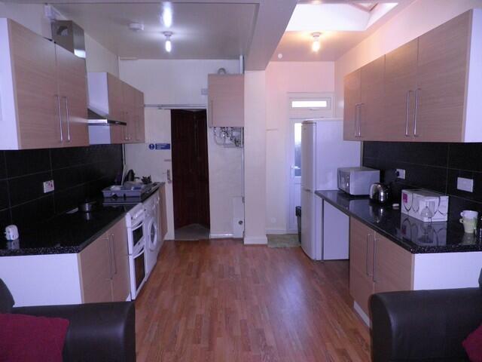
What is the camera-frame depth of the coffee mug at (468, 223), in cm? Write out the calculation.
Edge pixels: (468, 210), (468, 233)
True size across the view ≈ 16.2 cm
Size in the image = 233 - 210 = 23 px
Focal length ≈ 330 px
Distance from the camera = focal length * true size / size in the image = 330 * 16.2 / 23 = 232.4 cm
